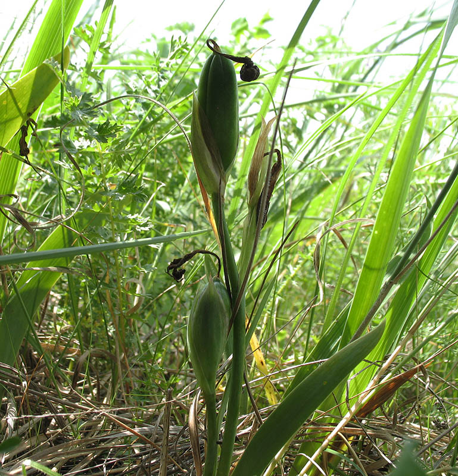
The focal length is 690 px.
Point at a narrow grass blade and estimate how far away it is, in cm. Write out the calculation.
Pixel: (387, 216)
Edge pixels: (344, 343), (439, 35)
Size in pixels = √((439 - 344)² + (343 - 35)²) = 322 px
Real size ≈ 13.0 cm
Depth = focal length · real size / size in pixels = 690 · 13.0 / 322 = 27.9 cm
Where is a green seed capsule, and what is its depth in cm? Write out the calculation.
Pixel: (215, 121)
Edge pixels: (212, 193), (218, 46)
Size in pixels = √((218 - 212)² + (193 - 46)²) = 147 px
Real size ≈ 5.3 cm
Depth = focal length · real size / size in pixels = 690 · 5.3 / 147 = 24.9 cm
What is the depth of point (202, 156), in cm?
25.1
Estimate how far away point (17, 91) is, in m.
0.34
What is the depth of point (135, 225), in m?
0.36
